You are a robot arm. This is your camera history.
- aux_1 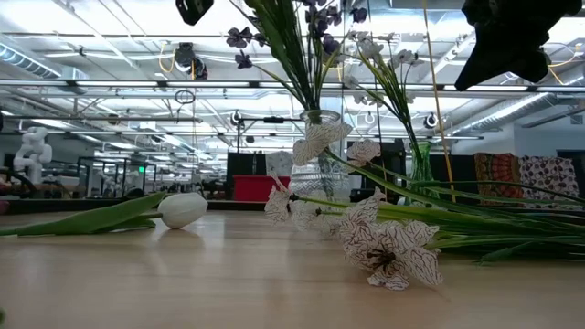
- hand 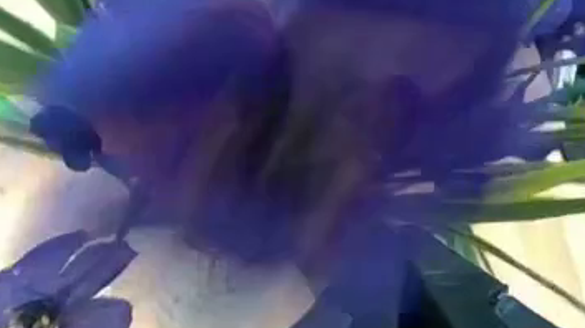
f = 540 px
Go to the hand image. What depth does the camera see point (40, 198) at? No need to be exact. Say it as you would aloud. Seventeen inches
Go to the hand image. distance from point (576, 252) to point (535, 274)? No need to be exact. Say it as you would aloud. Three inches
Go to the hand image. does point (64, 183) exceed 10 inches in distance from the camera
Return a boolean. True
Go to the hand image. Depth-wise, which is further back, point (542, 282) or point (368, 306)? Point (542, 282)
